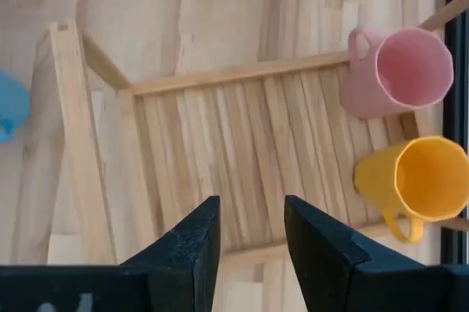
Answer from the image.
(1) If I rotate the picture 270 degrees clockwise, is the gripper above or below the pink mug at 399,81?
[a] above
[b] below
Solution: b
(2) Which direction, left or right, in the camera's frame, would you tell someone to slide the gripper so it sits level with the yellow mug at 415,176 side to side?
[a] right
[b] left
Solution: a
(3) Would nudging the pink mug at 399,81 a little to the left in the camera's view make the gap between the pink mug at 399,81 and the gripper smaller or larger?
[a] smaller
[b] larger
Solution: a
